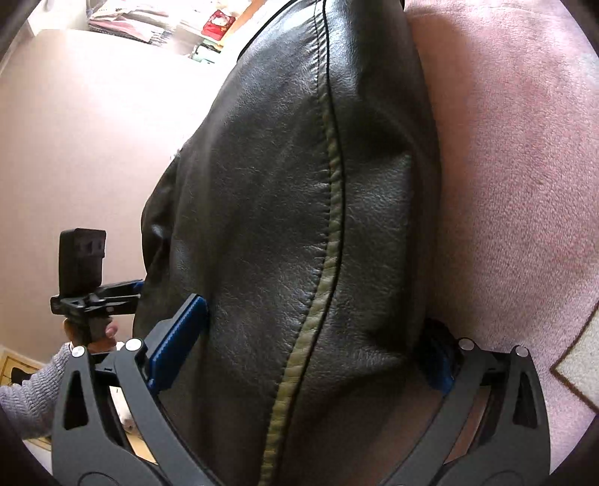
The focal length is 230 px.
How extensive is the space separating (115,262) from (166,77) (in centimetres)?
140.2

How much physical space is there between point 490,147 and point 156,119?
5.931 ft

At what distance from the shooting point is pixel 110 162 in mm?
1124

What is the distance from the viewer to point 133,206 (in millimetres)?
1299

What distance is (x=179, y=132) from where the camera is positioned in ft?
4.62

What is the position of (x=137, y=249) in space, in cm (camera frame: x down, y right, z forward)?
(12.2, -116.9, 136.8)

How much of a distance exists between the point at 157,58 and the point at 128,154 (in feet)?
2.56

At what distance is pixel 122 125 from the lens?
1117 millimetres

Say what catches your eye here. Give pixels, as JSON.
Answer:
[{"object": "black leather jacket", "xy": [300, 209]}]

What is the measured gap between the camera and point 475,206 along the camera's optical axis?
0.07m

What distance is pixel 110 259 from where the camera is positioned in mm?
1232

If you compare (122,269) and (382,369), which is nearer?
(382,369)

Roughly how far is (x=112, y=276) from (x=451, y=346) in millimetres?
1869

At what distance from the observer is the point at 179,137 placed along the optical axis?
1.41 metres

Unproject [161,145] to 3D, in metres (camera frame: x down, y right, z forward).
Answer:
(-0.617, -0.988, 1.345)

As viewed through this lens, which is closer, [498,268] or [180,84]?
[498,268]

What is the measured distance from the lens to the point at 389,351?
0.197 ft
